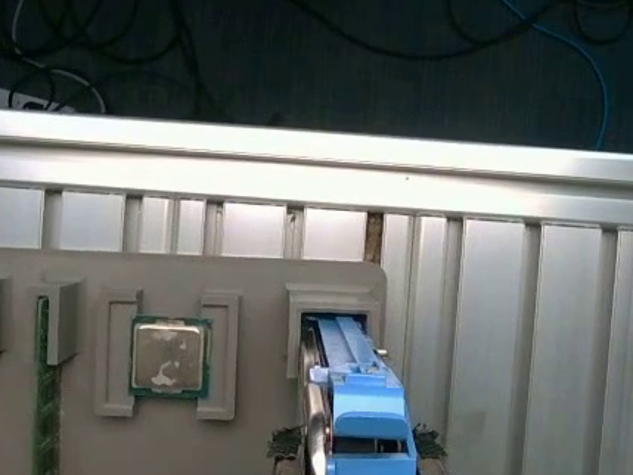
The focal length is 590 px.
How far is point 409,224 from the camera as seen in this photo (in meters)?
0.29

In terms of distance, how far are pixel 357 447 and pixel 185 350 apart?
15.0 centimetres

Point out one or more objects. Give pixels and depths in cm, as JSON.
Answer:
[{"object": "disk", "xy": [353, 369], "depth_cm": 16.2}, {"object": "memory stick", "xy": [45, 430], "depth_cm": 26.0}, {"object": "processor chip", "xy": [168, 357], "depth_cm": 26.7}, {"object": "grey fixture tray", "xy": [251, 460], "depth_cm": 28.2}]

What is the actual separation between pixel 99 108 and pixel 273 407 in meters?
0.97

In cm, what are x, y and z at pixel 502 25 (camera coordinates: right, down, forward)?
(35.5, -40.5, 110.9)

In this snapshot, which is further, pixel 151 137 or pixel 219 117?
pixel 219 117

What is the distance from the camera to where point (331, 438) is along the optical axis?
137mm

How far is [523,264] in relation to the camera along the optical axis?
0.29 meters

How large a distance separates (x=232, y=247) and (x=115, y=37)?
0.96m

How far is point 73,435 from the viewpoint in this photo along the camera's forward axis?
0.28m

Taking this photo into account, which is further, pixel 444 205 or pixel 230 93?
pixel 230 93

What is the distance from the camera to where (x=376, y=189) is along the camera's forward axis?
0.951 feet

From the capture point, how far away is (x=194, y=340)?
10.52 inches

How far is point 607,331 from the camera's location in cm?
29.6

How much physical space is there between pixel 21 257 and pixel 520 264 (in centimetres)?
24.2

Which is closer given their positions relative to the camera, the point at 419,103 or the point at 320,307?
the point at 320,307

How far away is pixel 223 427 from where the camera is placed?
0.28 metres

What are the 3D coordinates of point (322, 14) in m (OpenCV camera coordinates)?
(0.011, -0.423, 1.098)
